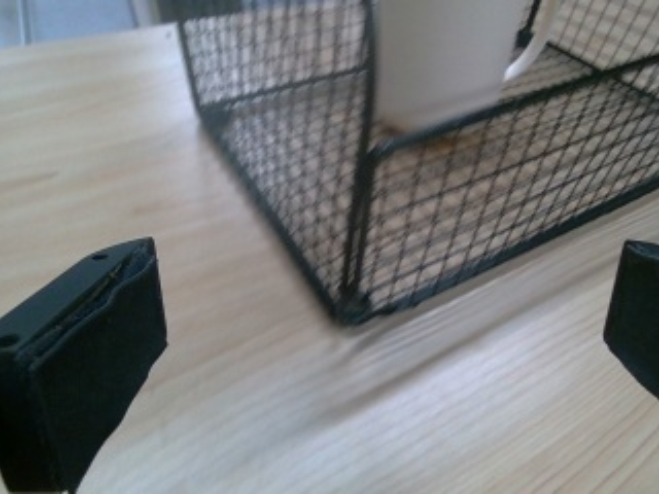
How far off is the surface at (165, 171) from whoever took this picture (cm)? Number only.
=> 28
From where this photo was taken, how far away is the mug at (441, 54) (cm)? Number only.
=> 24
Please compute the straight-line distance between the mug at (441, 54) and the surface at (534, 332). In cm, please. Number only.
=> 15
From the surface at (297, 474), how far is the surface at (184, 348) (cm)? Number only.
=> 7
